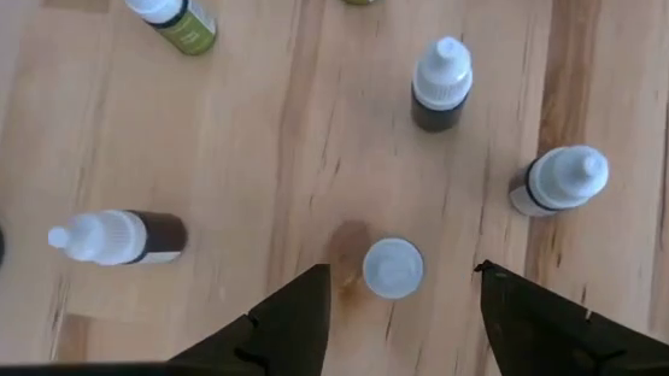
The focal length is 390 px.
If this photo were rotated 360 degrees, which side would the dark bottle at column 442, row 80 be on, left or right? right
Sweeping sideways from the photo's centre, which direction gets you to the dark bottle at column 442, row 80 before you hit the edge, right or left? right
